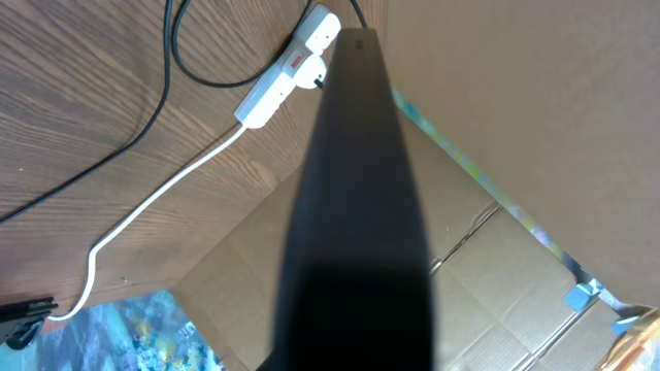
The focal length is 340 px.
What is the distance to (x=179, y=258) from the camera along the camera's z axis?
0.788 m

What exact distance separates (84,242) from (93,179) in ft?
0.451

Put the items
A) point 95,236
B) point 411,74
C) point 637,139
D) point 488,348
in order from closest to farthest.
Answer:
point 637,139
point 95,236
point 411,74
point 488,348

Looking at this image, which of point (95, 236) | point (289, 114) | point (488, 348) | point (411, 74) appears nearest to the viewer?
point (95, 236)

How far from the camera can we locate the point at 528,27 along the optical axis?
41.4cm

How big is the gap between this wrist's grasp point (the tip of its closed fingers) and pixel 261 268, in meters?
0.838

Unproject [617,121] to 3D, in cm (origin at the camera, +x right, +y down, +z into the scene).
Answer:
(36.3, -8.3, 42.0)

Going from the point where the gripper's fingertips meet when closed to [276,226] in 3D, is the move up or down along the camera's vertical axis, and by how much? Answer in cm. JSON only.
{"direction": "down", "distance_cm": 7.4}

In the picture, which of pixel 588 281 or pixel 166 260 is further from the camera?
pixel 588 281

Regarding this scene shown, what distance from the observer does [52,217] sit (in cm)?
39.5

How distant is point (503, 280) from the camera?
0.884 meters

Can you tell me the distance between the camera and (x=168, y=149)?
1.508ft

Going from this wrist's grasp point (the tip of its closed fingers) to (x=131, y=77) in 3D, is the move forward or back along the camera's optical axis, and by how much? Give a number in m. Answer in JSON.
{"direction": "forward", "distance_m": 0.237}

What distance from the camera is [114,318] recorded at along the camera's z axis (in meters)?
0.907

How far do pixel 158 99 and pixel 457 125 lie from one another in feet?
1.994

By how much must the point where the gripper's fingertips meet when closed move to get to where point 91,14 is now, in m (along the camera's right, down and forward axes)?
(-0.191, -0.170, 0.169)

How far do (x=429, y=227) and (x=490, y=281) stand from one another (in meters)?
0.214

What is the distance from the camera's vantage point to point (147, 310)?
35.61 inches

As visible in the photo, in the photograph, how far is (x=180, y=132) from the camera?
450 millimetres

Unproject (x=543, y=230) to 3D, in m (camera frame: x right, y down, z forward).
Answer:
(0.524, 0.109, 0.820)

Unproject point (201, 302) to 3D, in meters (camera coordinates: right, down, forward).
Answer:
(-0.348, 0.313, 0.896)

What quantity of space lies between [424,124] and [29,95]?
0.803m

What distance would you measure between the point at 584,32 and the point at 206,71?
0.432 m

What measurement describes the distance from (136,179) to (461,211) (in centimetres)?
76.1

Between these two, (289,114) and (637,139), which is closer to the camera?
(637,139)

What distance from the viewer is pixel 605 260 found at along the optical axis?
695 millimetres

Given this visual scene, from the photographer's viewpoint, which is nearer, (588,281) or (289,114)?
(289,114)
